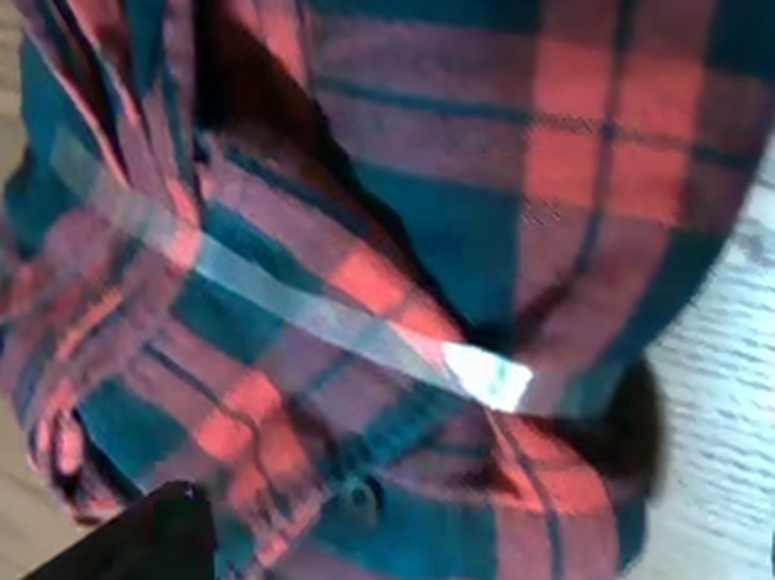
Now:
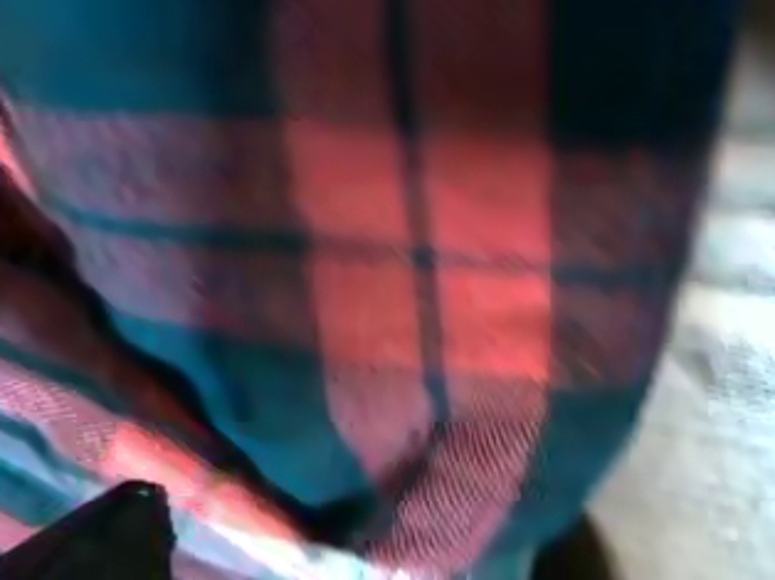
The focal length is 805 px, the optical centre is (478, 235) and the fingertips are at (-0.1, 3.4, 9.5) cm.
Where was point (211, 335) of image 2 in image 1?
[441, 181]
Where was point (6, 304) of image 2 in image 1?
[283, 153]
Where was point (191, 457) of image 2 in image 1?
[397, 276]
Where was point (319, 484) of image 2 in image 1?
[485, 303]
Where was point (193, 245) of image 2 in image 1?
[449, 115]
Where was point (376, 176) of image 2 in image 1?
[592, 78]
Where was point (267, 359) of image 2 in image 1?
[480, 199]
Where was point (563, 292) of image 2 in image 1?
[695, 163]
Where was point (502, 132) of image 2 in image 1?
[679, 57]
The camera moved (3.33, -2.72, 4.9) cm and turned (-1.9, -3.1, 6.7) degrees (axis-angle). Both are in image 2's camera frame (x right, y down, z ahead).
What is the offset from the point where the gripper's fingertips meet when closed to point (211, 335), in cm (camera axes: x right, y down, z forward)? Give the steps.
Same point in image 1: (441, 181)
Lens distortion: small
Corrected for the turn = (441, 181) rotated by (1.9, 3.1, -6.7) degrees = (477, 156)
Shift in x = 477 - 211 = 266 px
Pixels from centre = 477 - 478 = -1 px
Depth = (focal length * move right - pixels from centre * move ahead) / shift = (805 * 3.33 - (-1) * 4.9) / 266 = (2680.65 - (-4.9)) / 266 = 2685.55 / 266 = 10.1 cm
Right of the camera = (x - centre x) * depth / focal length = (211 - 478) * 10.1 / 805 = -3.3 cm
Down from the camera = (y - centre y) * depth / focal length = (335 - 235) * 10.1 / 805 = 1.3 cm
From the fingertips = (right, down, depth) - fingertips = (-3.3, 1.3, 10.1) - (-0.1, 3.4, 9.5) = (-3.2, -2.1, 0.6) cm
Is that point where the fingertips would close? maybe
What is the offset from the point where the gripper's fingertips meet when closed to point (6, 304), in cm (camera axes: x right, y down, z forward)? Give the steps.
Same point in image 1: (283, 153)
Lens distortion: small
Corrected for the turn = (283, 153) rotated by (1.9, 3.1, -6.7) degrees = (318, 148)
Shift in x = 318 - 6 = 312 px
Pixels from centre = 318 - 478 = -160 px
Depth = (focal length * move right - pixels from centre * move ahead) / shift = (805 * 3.33 - (-160) * 4.9) / 312 = (2680.65 - (-784)) / 312 = 3464.65 / 312 = 11.1 cm
Right of the camera = (x - centre x) * depth / focal length = (6 - 478) * 11.1 / 805 = -6.5 cm
Down from the camera = (y - centre y) * depth / focal length = (304 - 235) * 11.1 / 805 = 1.0 cm
From the fingertips = (right, down, depth) - fingertips = (-6.5, 1.0, 11.1) - (-0.1, 3.4, 9.5) = (-6.4, -2.4, 1.6) cm
Is that point where the fingertips would close? no
